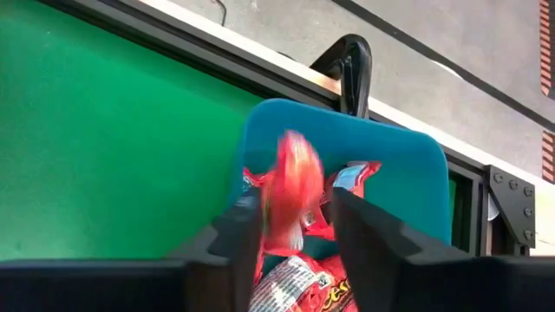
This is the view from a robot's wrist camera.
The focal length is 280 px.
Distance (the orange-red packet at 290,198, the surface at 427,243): 64 millimeters
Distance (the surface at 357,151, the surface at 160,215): 130 millimeters
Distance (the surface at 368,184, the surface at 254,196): 136 millimeters
